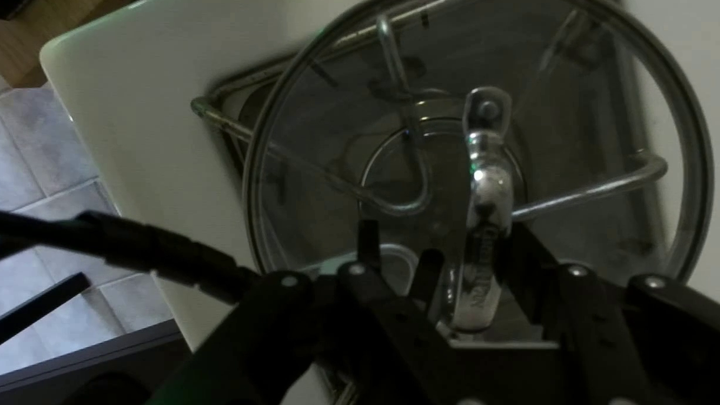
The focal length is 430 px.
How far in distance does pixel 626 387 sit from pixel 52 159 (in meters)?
1.46

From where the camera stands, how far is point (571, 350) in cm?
9.3

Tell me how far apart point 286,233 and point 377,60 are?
0.11m

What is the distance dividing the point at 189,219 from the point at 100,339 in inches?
53.43

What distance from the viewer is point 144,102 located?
0.24 metres

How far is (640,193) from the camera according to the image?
23.2 centimetres

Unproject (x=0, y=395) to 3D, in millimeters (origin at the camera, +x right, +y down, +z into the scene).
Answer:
(-459, 247, 554)

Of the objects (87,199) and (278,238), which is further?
(87,199)

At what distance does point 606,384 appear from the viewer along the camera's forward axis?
73mm

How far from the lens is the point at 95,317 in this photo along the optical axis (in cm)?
132.2

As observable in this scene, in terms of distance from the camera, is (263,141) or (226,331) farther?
(263,141)

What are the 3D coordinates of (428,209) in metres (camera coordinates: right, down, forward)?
(0.036, 0.004, 0.228)

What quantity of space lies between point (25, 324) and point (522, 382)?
4.442ft

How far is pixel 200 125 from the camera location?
0.24 metres

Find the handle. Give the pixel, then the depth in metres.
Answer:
(490,181), 0.151 metres

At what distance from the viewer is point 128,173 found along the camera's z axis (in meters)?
0.25

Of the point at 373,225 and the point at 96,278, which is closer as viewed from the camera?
the point at 373,225

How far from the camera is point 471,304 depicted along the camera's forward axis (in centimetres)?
15.9
